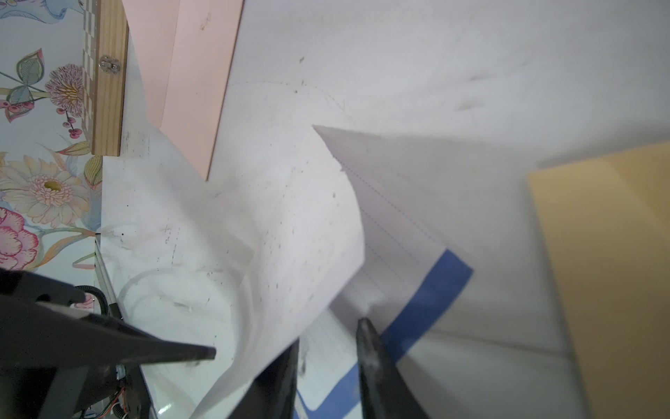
- Report the point-to-point distance between the spot at (369, 37) and the spot at (166, 259). Answer in centimeters. Tell me briefly.
- Best guess: 26 cm.
- Quick sanity check: the spot at (337, 298) more than 5 cm out from the camera? Answer yes or no.
- Yes.
- In three-dimensional space, how far apart are the spot at (337, 298) and the spot at (393, 379)? Answer in centimeters. Tell me briefly.
- approx 4 cm
- From where this photo was taken, how far away is the spot at (218, 313)? Answer in centimeters. Tell me briefly.
- Looks like 17 cm.
- How far is the spot at (550, 308) from me, looking through this camera? Answer in centimeters. Answer in a sentence.
- That's 6 cm.
- Which object, the spot at (369, 37) or the spot at (393, 379), has more distance to the camera? Answer in a sentence.
- The spot at (369, 37) is the more distant one.
- Which is closer to the camera if you compare the spot at (81, 16) and the spot at (166, 259)? Answer in a sentence.
- Pretty sure it's the spot at (166, 259).
- Taking depth into account, what's the distance between the spot at (218, 313) and the spot at (550, 308)? Answer in centimeters. Tell me briefly.
- About 19 cm apart.
